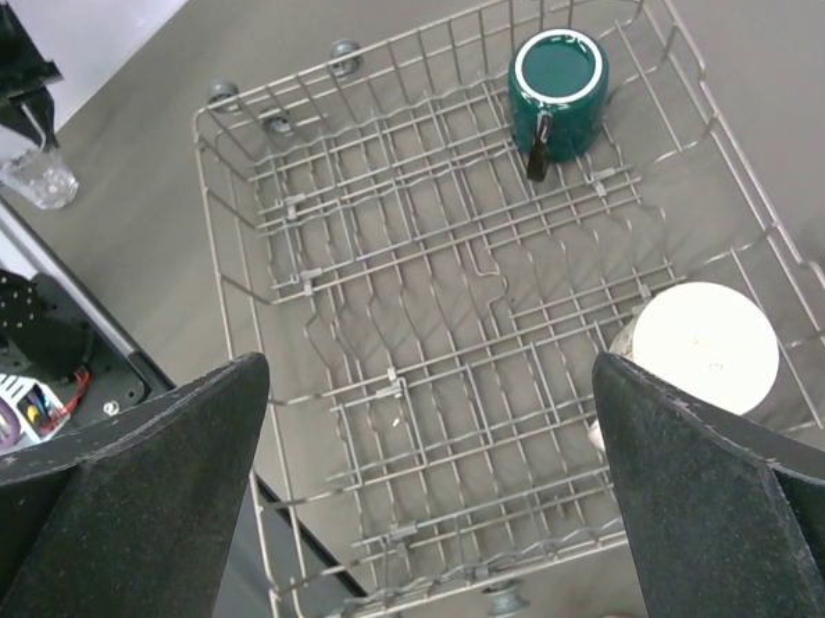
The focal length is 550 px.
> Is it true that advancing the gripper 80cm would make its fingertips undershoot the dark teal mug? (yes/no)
no
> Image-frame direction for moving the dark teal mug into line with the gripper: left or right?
left
